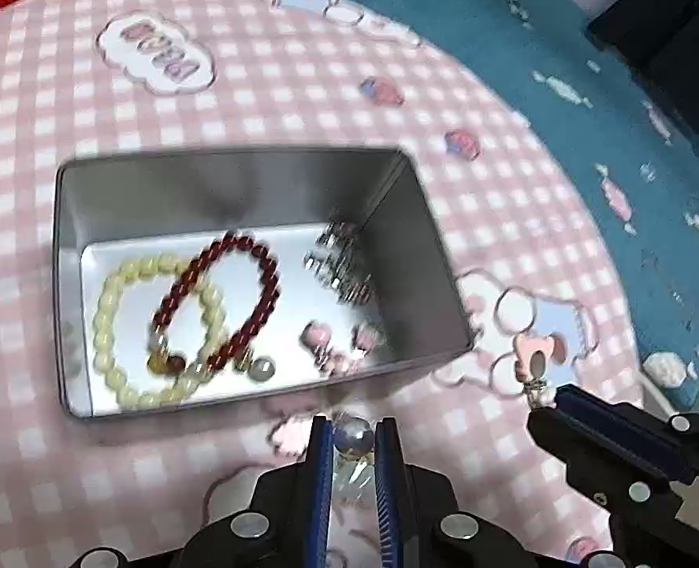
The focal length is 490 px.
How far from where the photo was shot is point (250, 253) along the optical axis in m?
0.231

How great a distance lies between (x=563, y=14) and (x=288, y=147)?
149.8 cm

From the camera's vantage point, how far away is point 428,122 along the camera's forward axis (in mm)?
321

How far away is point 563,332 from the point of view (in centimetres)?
28.3

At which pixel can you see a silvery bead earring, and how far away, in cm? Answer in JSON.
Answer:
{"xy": [353, 436], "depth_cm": 12.7}

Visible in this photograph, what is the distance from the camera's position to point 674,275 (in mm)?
823

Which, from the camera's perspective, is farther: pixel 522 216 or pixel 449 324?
pixel 522 216

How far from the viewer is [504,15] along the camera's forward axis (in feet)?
3.486

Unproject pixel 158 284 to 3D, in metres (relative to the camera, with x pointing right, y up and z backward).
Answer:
(-0.087, 0.001, -0.209)

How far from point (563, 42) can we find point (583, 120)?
35.1cm

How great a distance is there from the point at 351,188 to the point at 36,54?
0.750 feet

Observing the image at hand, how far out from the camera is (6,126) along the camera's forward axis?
213 millimetres

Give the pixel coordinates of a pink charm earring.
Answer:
(534, 357)

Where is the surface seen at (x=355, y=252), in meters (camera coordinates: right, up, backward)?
(0.003, 0.016, -0.252)

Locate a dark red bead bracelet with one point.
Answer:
[265, 276]

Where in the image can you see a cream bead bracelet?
(108, 317)

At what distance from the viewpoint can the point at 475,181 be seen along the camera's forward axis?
12.25 inches

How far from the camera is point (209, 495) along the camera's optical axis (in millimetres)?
180

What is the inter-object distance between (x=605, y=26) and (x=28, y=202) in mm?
1514

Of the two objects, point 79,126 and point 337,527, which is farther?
point 79,126

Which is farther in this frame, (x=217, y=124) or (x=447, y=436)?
(x=217, y=124)
